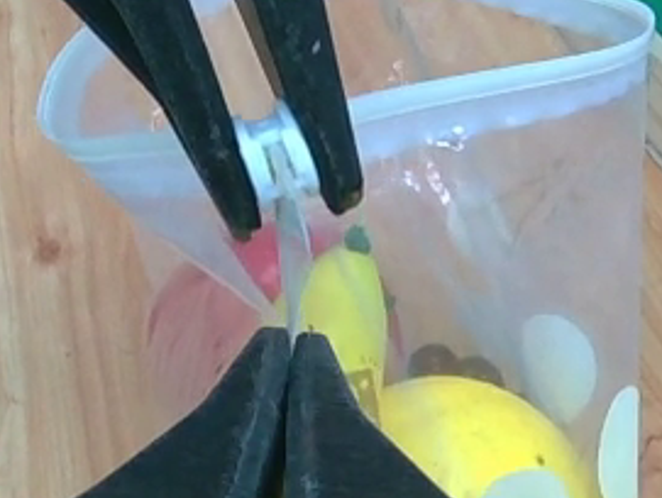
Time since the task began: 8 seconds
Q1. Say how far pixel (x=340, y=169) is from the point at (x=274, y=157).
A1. Just about 1.0 cm.

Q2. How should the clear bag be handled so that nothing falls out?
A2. Keep its opening facing up

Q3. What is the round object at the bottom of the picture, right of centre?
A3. A smooth yellow fruit-like item

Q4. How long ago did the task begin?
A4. The task began 8 seconds ago.

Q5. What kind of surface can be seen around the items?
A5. It is a light brown surface with a wood grain.

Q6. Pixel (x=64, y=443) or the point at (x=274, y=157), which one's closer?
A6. The point at (x=274, y=157) is closest.

